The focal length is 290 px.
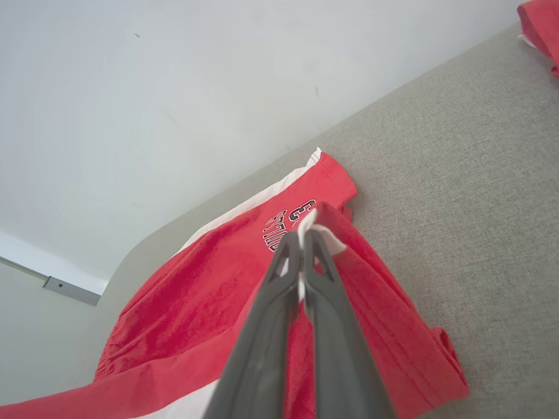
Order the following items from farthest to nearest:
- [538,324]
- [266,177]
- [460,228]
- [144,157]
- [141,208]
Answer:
[141,208] > [144,157] > [266,177] > [460,228] > [538,324]

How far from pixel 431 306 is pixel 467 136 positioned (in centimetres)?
15.2

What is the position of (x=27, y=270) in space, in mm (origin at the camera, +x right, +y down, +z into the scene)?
(-938, 231, 1126)

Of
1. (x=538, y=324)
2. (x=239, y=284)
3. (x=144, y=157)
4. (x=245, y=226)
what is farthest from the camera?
(x=144, y=157)

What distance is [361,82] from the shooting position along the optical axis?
1.670 feet

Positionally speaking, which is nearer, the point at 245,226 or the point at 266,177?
the point at 245,226

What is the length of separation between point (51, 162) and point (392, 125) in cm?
81.9

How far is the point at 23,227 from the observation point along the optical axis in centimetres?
98.5

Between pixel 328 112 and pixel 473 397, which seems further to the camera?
pixel 328 112

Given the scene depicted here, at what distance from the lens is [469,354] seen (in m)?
0.140

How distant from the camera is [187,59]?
536 millimetres

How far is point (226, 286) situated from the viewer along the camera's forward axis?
0.297m

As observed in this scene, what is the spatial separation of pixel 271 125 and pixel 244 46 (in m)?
0.145

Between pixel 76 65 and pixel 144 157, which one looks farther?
pixel 144 157

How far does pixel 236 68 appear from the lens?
1.747 ft

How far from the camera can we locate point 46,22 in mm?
532

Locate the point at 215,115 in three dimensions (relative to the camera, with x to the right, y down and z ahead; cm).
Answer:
(-12.5, -18.6, 60.2)

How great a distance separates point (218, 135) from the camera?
63.4 cm

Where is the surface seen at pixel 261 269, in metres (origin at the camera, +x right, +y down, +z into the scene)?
(-0.017, 0.059, 0.280)

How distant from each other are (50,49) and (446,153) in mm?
688

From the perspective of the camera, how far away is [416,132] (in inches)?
10.89

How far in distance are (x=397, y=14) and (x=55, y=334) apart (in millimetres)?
1415

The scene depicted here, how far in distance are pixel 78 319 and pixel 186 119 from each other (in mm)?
996
